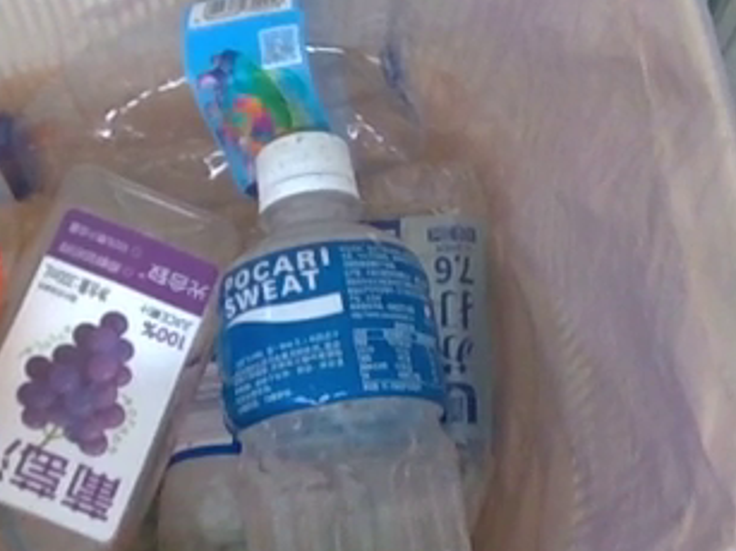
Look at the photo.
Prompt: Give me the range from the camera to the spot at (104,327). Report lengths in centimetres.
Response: 27.8 centimetres

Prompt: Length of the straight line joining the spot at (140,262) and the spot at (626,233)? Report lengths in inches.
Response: 5.6 inches

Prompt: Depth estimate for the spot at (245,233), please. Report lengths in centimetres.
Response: 30.7 centimetres

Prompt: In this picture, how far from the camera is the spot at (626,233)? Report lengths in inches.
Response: 9.1 inches

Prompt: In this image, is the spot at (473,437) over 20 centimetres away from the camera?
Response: yes

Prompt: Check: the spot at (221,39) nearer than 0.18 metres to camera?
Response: no

